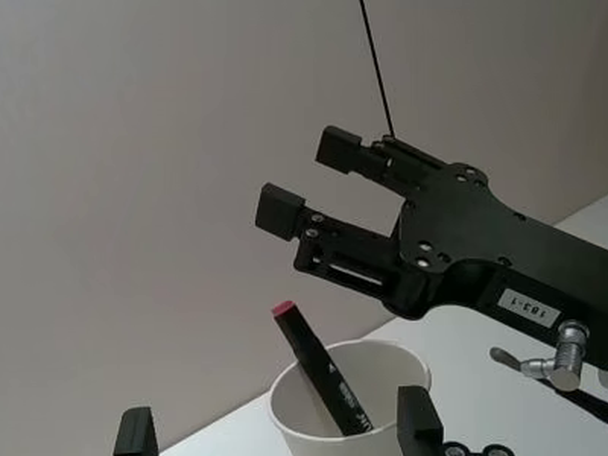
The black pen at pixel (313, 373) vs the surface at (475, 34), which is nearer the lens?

the black pen at pixel (313, 373)

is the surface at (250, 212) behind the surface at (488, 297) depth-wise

yes

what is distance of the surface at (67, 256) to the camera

43.0 cm

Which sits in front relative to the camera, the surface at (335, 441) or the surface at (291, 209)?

the surface at (291, 209)

